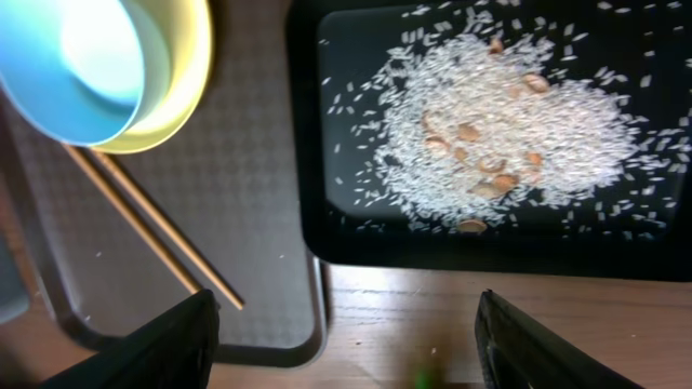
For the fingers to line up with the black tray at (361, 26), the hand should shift 1.2 cm to the right.
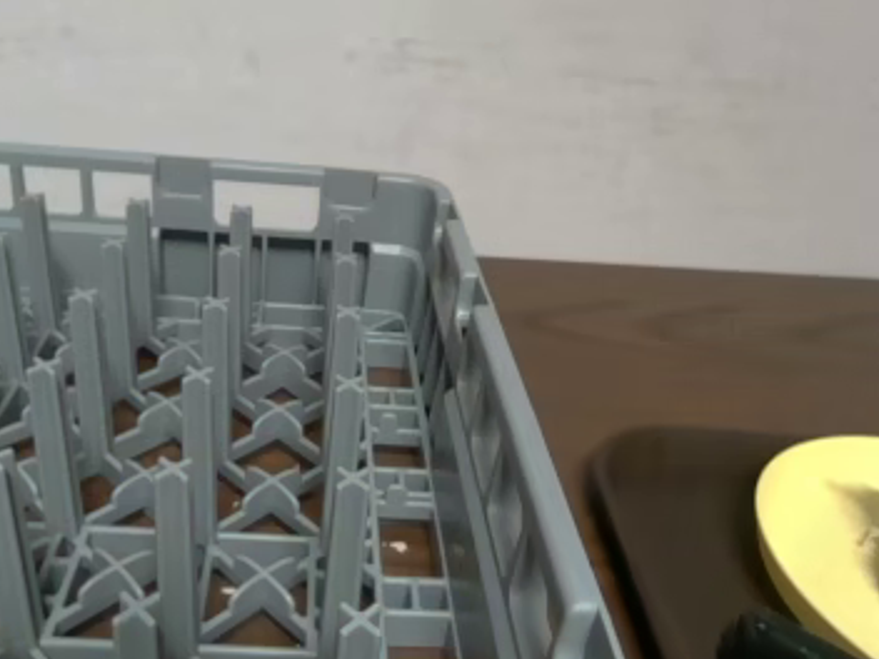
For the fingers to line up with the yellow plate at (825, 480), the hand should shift 23.1 cm to the right.
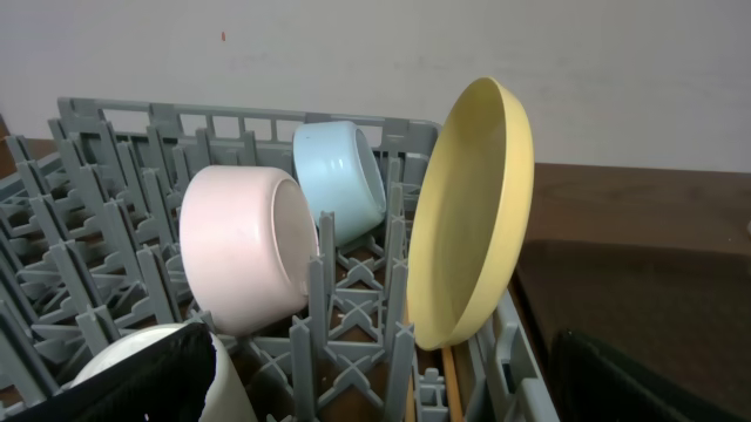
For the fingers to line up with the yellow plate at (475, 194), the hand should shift 7.2 cm to the right.
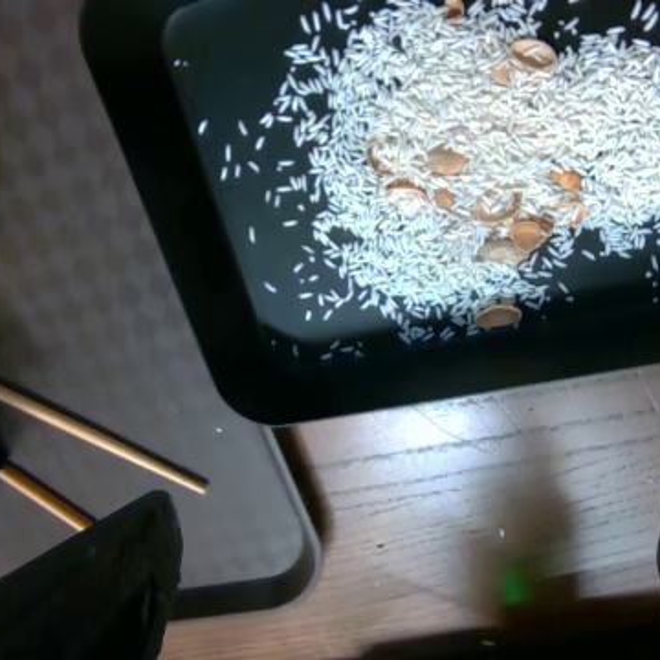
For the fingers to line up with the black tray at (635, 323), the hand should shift 9.6 cm to the right.
